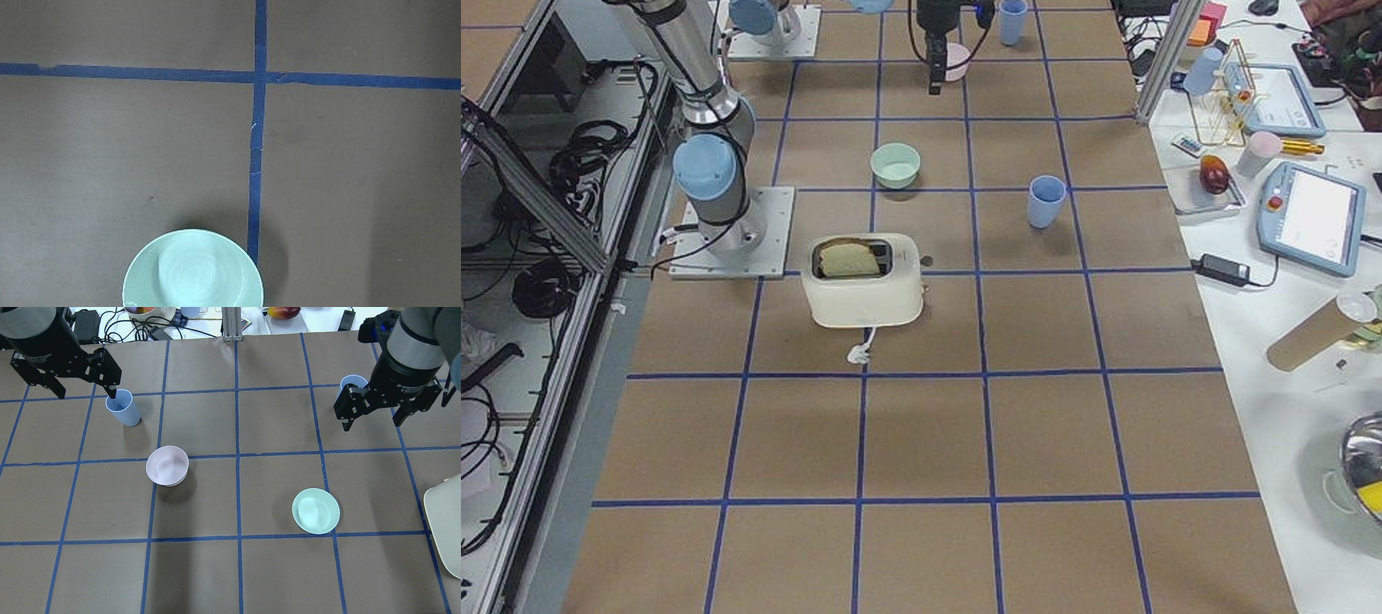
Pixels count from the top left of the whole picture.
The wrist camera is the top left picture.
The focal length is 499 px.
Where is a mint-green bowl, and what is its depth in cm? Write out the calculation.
Location: (191, 294)
Edges: (122, 295), (263, 295)
Span in pixels = 263 - 122 = 141 px
True span ≈ 12.0 cm
Distance = focal length * true span / span in pixels = 499 * 12.0 / 141 = 42.5 cm
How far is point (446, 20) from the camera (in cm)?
42.1
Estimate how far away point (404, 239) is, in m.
0.458
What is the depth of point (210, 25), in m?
0.418
